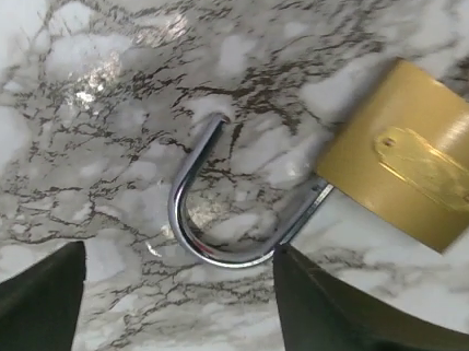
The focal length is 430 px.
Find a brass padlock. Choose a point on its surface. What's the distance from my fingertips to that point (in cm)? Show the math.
Where the fingertips would meet: at (179, 252), depth ≈ 14.9 cm
Brass padlock: at (417, 155), depth ≈ 15.4 cm
Forward = object depth − fingertip depth = 15.4 − 14.9 = 0.5 cm
Right of the fingertips ≈ 8.6 cm
Down from the fingertips ≈ -3.4 cm
Straight-line distance = √(forward² + right² + down²) = √(0.5² + 8.6² + (-3.4)²) = 9.3 cm
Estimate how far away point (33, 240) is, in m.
0.195
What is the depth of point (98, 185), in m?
0.183
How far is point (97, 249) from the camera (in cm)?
19.6
